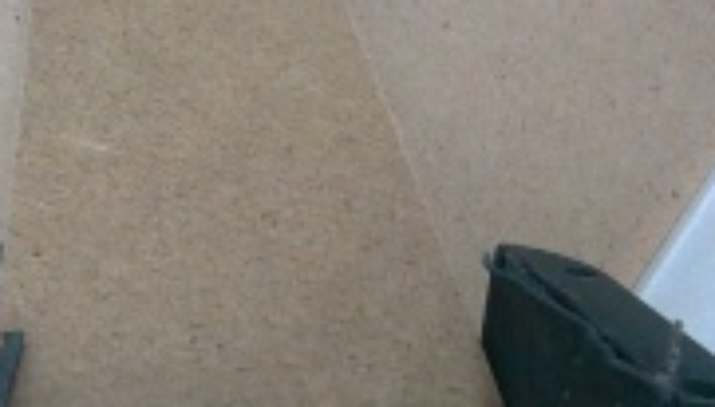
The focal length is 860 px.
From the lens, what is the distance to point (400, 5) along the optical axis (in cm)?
19.2

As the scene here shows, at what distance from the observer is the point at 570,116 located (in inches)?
7.69

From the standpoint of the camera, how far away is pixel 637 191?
0.197 meters

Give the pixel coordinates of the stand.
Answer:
(215,203)

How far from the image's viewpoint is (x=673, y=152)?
0.673 ft

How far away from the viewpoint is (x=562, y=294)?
92mm

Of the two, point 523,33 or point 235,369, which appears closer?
point 235,369

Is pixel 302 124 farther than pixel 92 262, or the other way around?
pixel 302 124

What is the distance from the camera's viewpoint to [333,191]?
113 millimetres

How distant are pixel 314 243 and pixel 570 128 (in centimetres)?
10.5

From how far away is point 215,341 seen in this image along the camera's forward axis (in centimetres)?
8.8

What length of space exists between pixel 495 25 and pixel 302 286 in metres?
0.116

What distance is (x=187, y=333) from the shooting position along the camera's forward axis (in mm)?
88

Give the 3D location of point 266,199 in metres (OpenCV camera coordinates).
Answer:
(-0.012, 0.000, 0.107)

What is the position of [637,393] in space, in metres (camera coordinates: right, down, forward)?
(0.023, 0.016, 0.077)

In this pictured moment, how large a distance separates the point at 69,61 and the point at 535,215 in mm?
99

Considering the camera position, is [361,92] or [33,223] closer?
[33,223]
